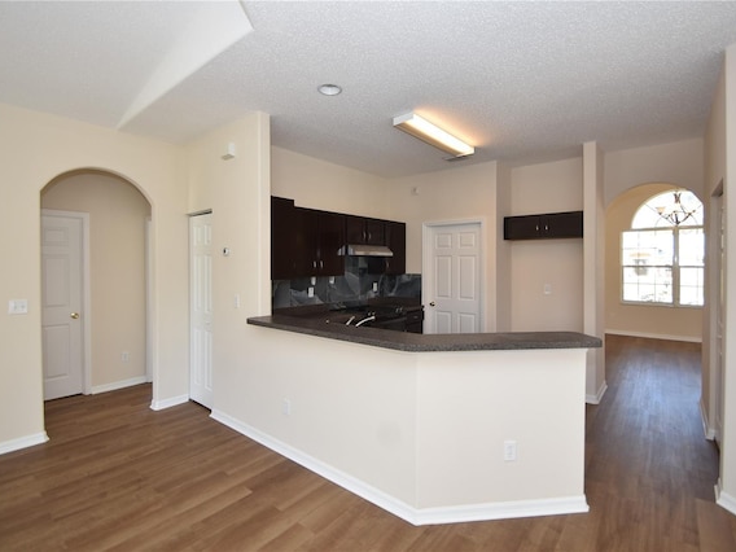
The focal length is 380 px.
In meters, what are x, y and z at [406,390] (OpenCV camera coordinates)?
(0.22, 0.67, 2.22)

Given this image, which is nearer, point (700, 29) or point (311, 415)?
point (700, 29)

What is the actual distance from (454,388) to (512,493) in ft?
2.38

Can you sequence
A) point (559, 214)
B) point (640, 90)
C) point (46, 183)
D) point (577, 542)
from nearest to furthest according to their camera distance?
point (577, 542), point (640, 90), point (46, 183), point (559, 214)

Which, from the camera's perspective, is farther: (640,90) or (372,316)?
(372,316)

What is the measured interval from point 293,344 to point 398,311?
2028 millimetres

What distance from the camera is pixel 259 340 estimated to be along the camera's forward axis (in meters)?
3.21

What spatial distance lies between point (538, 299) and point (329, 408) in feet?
10.8

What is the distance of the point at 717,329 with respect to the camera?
3044 mm

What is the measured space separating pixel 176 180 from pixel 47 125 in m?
1.07

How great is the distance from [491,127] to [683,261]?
20.6 ft

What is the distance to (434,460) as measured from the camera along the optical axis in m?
2.19

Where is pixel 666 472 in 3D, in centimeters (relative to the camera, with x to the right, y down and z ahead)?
(212, 139, 264)

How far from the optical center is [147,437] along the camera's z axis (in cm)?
332

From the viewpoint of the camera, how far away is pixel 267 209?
10.7ft

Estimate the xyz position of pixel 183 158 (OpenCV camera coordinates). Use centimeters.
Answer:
(-194, -124, 410)

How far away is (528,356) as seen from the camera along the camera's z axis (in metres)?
2.19

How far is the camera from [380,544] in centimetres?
200

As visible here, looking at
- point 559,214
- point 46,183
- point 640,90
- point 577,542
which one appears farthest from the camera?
point 559,214

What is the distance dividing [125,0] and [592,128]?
12.1 ft

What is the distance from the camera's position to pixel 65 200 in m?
4.23

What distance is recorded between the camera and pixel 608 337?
7730 mm

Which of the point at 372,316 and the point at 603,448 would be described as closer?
the point at 603,448
